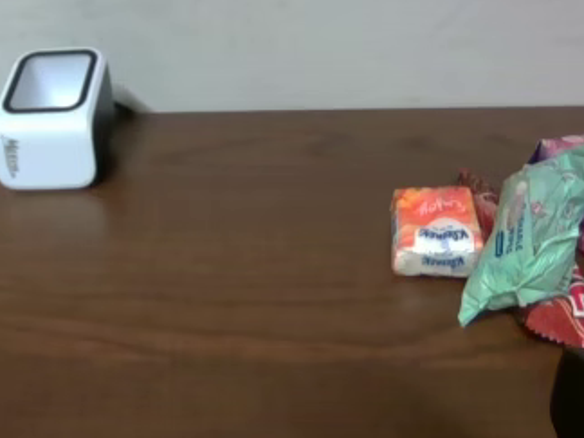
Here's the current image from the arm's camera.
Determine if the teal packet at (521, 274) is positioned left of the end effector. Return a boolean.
false
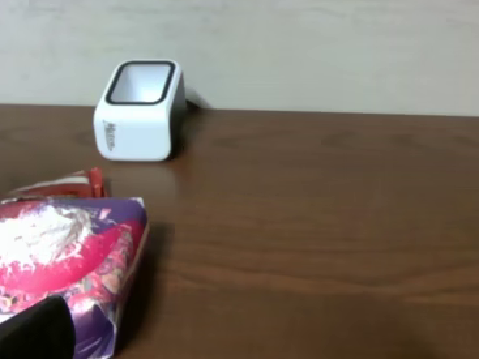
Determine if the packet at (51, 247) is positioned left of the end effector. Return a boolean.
true
